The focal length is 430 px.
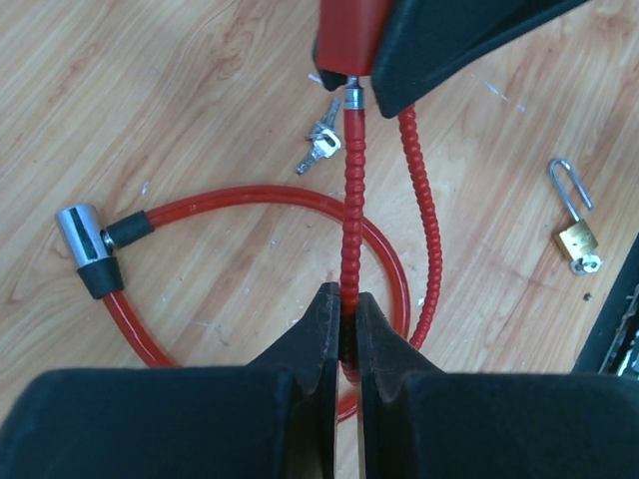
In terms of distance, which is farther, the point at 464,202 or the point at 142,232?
the point at 464,202

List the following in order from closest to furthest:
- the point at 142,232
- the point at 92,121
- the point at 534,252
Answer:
the point at 142,232, the point at 92,121, the point at 534,252

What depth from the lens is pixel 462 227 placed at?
0.34 meters

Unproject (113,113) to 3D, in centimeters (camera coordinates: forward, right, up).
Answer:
(32.0, -14.7, 9.1)

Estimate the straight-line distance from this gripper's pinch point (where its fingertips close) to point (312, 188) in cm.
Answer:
19.0

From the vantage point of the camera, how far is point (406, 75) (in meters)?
0.10

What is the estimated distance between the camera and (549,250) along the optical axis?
343mm

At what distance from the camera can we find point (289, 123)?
33.4cm

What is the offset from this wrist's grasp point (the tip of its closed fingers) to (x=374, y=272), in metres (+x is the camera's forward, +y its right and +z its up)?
(0.176, 0.032, -0.005)

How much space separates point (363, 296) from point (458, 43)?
0.07 meters

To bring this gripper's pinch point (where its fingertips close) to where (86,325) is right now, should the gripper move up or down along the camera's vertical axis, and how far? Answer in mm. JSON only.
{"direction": "down", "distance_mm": 38}

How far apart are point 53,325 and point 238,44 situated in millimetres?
241

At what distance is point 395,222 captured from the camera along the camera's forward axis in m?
0.33

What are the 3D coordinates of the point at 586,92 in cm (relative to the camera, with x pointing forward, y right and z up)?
(36.7, 23.9, 13.2)

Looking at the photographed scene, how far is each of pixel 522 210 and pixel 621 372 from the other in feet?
0.52

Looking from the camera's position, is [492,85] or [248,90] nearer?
[248,90]

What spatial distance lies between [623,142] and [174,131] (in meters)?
0.38

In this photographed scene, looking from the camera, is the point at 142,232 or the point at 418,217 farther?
the point at 418,217

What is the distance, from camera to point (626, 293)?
14.02 inches

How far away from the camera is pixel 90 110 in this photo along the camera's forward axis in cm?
31.9

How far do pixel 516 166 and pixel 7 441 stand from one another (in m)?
0.38

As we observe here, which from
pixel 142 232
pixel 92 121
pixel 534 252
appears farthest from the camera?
pixel 534 252

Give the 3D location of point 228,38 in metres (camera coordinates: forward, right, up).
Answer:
(0.338, -0.070, 0.155)

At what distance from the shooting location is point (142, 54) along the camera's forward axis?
1.078ft

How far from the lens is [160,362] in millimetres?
296

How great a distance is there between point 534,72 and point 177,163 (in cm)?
30.8

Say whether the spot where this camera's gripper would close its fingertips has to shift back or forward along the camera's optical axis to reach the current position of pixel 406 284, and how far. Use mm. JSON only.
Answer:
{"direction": "forward", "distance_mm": 170}
